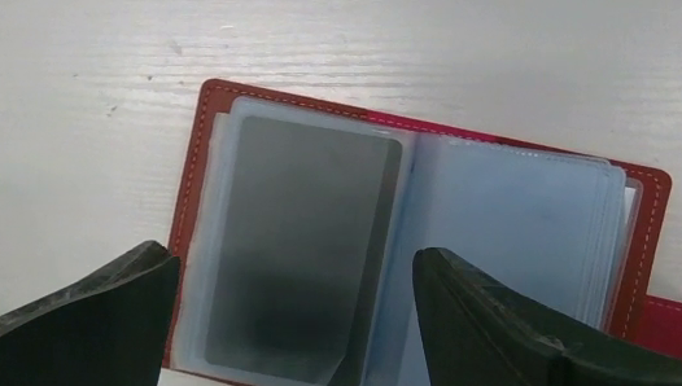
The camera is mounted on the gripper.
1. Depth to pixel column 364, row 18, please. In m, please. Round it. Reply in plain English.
The range from the camera to pixel column 364, row 18 is 0.19 metres.
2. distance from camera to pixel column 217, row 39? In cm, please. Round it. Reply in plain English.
Pixel column 217, row 39 sits 19 centimetres from the camera.
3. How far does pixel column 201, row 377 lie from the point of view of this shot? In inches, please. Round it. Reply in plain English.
The z-distance from the camera to pixel column 201, row 377 is 8 inches.
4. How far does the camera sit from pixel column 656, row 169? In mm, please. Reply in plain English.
Pixel column 656, row 169 appears at a camera distance of 191 millimetres.
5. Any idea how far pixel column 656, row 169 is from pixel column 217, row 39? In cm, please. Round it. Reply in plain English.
The vector from pixel column 656, row 169 to pixel column 217, row 39 has a length of 15 centimetres.
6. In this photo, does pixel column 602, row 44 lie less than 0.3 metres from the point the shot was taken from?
Yes
